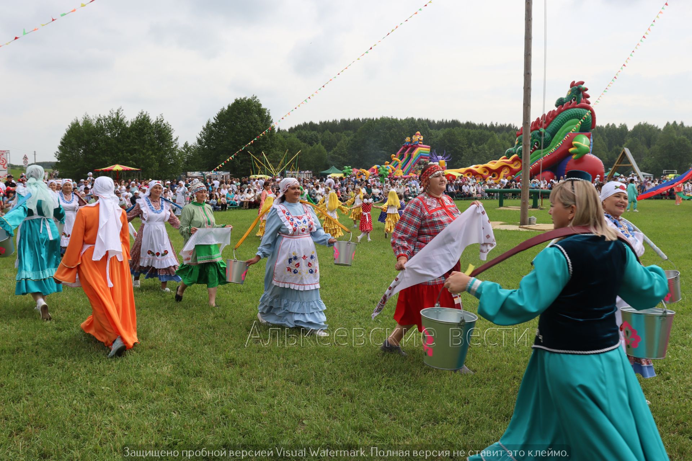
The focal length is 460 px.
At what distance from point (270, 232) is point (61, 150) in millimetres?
56177

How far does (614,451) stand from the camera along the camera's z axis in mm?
2148

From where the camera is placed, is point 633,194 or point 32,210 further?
point 633,194

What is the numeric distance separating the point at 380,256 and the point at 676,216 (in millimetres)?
15776

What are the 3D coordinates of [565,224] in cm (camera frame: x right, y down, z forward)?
(116, -3, 244)

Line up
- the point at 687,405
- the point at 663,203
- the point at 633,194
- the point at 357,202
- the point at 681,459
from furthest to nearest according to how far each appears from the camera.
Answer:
the point at 663,203, the point at 633,194, the point at 357,202, the point at 687,405, the point at 681,459

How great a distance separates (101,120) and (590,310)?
5713 cm

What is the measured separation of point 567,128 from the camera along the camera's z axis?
28.9 meters

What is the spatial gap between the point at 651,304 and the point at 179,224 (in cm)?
655

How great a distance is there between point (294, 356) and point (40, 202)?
4.64 meters

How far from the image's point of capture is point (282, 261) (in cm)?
577

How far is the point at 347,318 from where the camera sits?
649 cm

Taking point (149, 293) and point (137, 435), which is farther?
point (149, 293)

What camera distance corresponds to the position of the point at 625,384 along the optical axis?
90.6 inches

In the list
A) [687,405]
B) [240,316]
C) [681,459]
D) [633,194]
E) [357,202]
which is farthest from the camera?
[633,194]

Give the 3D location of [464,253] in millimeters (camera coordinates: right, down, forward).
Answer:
(3040, 588, 11836)

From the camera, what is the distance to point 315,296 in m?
5.95

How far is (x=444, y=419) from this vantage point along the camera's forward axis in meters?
3.83

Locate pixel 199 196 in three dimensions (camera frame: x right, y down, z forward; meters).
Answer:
(-2.34, -0.54, 7.36)

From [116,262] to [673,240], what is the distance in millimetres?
14376

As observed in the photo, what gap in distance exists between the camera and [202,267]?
24.0 feet

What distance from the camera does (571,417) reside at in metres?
2.26

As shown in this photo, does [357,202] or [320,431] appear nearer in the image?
[320,431]
